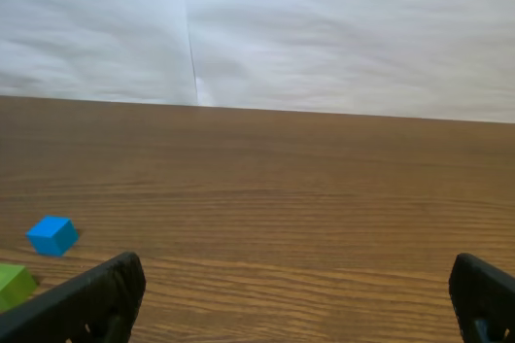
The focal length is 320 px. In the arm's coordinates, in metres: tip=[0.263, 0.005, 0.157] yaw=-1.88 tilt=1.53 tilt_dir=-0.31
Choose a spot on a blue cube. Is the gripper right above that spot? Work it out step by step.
Blue cube: at (51, 235)
Spot straight below the gripper: below the image
Gap right in the image ≈ -0.234 m
Gap up in the image ≈ 0.154 m
Image right, in the arm's axes = (cos(yaw), sin(yaw)) = (cos(-1.88), sin(-1.88)) = (-0.304, -0.953)
Image up, in the arm's axes = (-sin(yaw), cos(yaw)) = (0.953, -0.304)
Move = gap right × image right + gap up × image up = -0.234 × (-0.304, -0.953) + 0.154 × (0.953, -0.304) = (0.218, 0.176) m
New position = tip + move = (0.263, 0.005) + (0.218, 0.176) = (0.481, 0.181) m
Length of the move = √(0.218² + 0.176²) = 0.280 m
Lined up (within 0.02 m)? 0.280 ≥ 0.02, so no
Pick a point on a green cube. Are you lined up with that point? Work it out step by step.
Green cube: at (11, 284)
Spot straight below the gripper: below the image
Gap right in the image ≈ -0.229 m
Gap up in the image ≈ 0.098 m
Image right, in the arm's axes = (cos(yaw), sin(yaw)) = (cos(-1.88), sin(-1.88)) = (-0.304, -0.953)
Image up, in the arm's axes = (-sin(yaw), cos(yaw)) = (0.953, -0.304)
Move = gap right × image right + gap up × image up = -0.229 × (-0.304, -0.953) + 0.098 × (0.953, -0.304) = (0.163, 0.188) m
New position = tip + move = (0.263, 0.005) + (0.163, 0.188) = (0.426, 0.193) m
Length of the move = √(0.163² + 0.188²) = 0.249 m
Lined up (within 0.02 m)? 0.249 ≥ 0.02, so no
